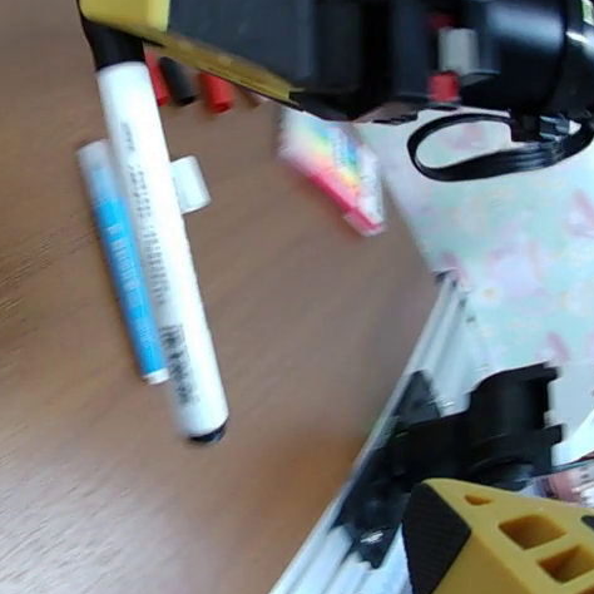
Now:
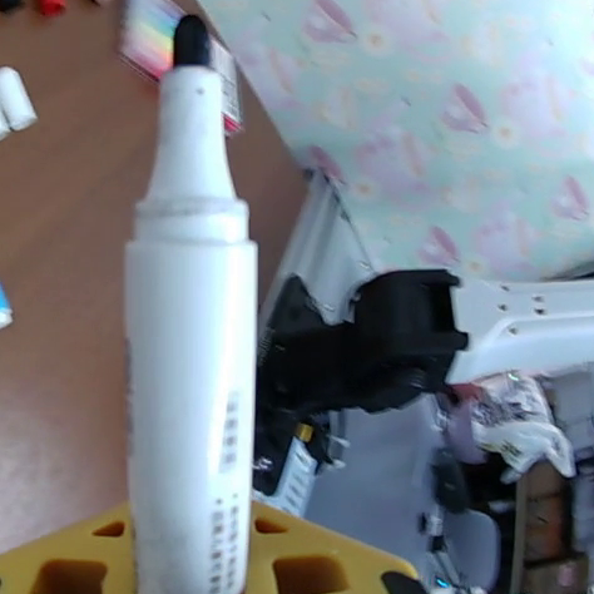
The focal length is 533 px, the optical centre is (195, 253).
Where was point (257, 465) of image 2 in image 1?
[370, 538]
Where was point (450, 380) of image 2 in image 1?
[553, 463]
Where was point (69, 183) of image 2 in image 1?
[231, 266]
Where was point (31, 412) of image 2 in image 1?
[178, 460]
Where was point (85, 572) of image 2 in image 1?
on the gripper
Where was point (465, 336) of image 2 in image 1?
[560, 429]
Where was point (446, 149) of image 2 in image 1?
[565, 255]
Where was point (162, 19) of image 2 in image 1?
[315, 122]
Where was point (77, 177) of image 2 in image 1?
[238, 261]
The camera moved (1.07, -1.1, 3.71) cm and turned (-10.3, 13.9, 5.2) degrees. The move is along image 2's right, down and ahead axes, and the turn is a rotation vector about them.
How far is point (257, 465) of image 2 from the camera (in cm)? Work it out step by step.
Same point in image 1: (370, 538)
Lens distortion: too large to triangulate
Depth by eye ≈ 34.4 cm
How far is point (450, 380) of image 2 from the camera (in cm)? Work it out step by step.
Same point in image 1: (553, 463)
Lens distortion: too large to triangulate
Depth by eye ≈ 31.0 cm
